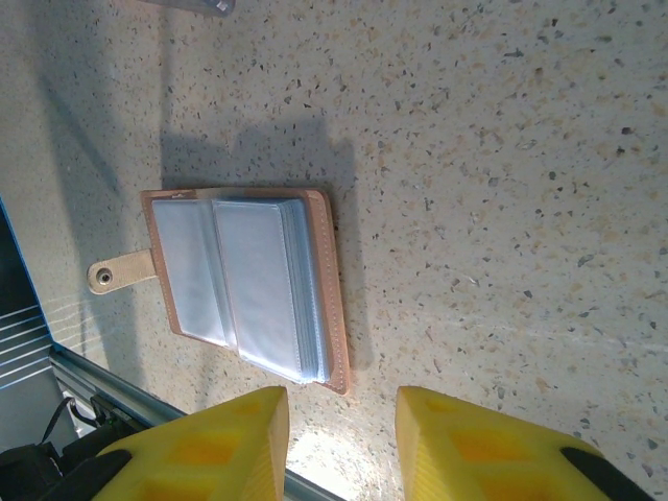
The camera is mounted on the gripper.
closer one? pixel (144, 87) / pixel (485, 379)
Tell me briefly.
Pixel (485, 379), it seems.
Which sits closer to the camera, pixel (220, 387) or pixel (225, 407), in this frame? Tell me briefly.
Pretty sure it's pixel (225, 407).
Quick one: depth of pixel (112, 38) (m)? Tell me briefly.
Estimated at 0.262 m.
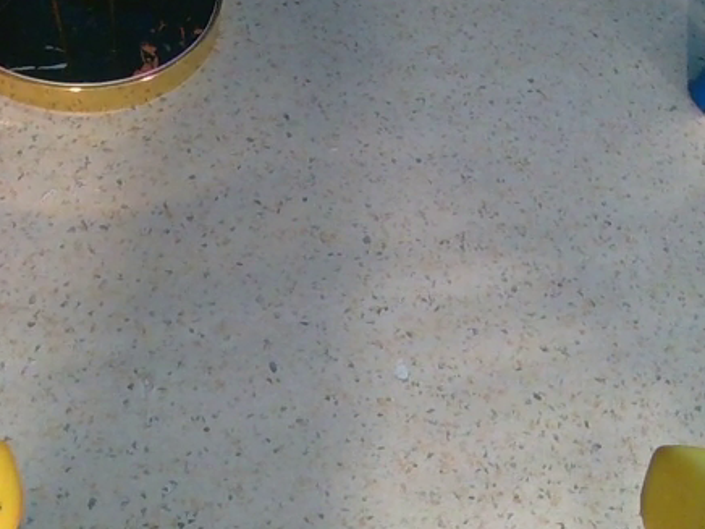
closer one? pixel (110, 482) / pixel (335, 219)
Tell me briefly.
Pixel (110, 482), it seems.
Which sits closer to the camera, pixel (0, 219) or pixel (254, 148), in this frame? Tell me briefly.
Pretty sure it's pixel (0, 219).
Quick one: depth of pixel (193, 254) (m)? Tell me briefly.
Estimated at 0.306 m.
